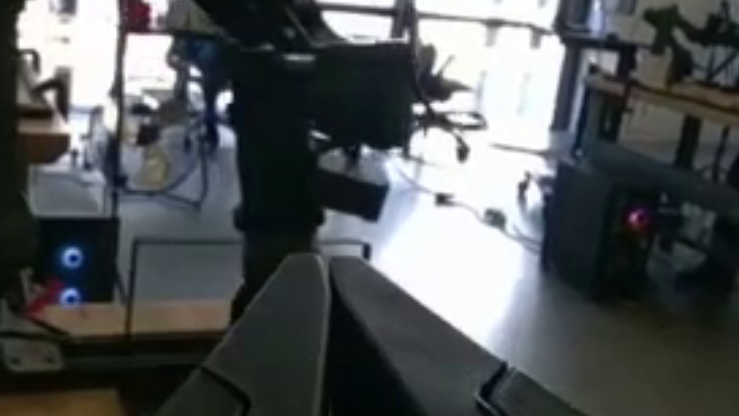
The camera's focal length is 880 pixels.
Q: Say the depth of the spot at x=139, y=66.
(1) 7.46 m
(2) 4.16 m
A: (2) 4.16 m
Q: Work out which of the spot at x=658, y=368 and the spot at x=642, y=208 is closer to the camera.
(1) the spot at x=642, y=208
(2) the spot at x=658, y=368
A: (2) the spot at x=658, y=368
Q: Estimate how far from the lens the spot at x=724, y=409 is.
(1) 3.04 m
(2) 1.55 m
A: (1) 3.04 m
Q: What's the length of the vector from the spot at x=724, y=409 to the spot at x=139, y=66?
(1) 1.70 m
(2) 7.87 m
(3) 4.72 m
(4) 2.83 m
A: (4) 2.83 m
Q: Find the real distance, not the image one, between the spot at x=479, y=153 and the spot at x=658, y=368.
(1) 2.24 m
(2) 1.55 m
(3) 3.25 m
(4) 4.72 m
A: (1) 2.24 m
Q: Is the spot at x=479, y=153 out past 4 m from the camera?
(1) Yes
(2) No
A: (1) Yes
